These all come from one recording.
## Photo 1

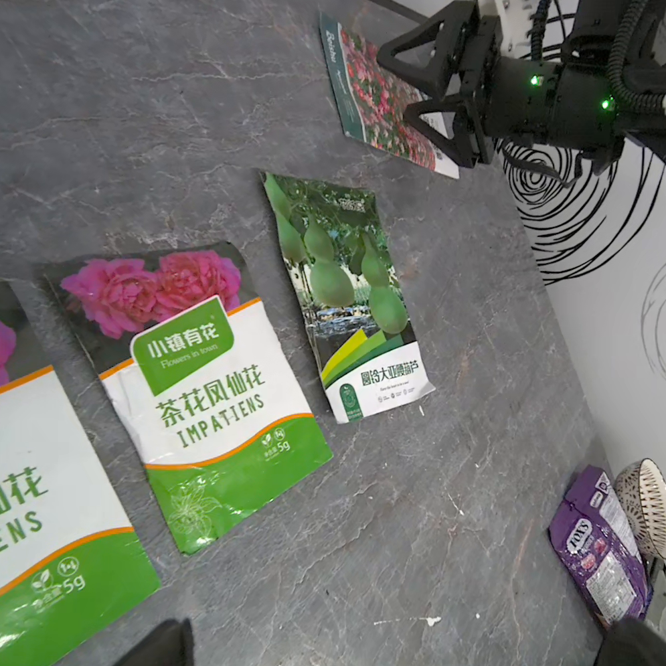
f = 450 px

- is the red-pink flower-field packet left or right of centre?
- Left
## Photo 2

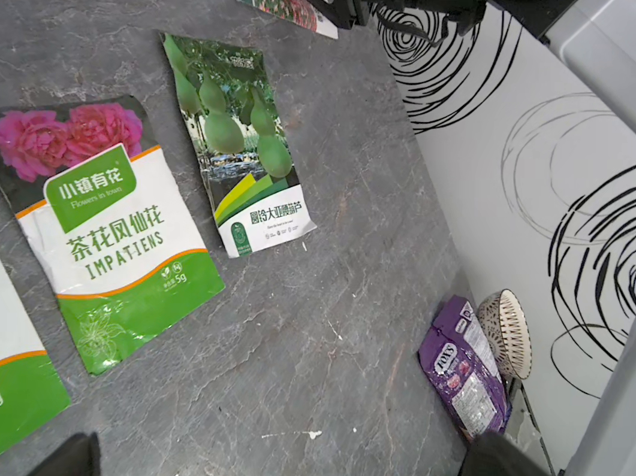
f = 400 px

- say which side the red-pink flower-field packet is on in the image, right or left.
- Left
